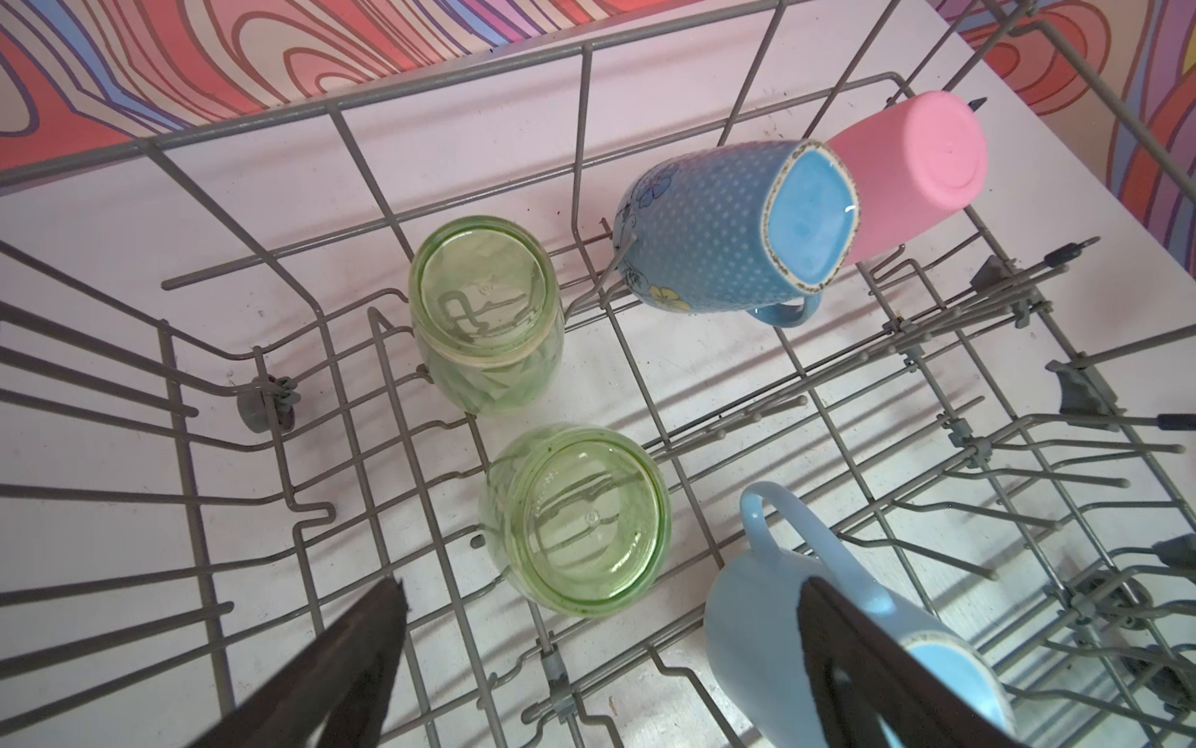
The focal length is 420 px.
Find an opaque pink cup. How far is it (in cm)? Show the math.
Pixel: (915, 151)
Edges: (877, 113), (927, 229)
Size in the image = sqrt((927 - 877)^2 + (229 - 113)^2) = 126 px
Real size: about 6.4 cm
Depth = focal length * real size / size in the image = 420 * 6.4 / 126 = 21.3 cm
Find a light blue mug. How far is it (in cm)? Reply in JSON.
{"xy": [737, 222], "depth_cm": 16.6}
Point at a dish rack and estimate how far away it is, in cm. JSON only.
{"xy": [1081, 647], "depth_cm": 26.3}
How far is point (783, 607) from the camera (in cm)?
18.3
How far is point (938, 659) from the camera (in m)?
0.143
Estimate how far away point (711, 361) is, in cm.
32.4
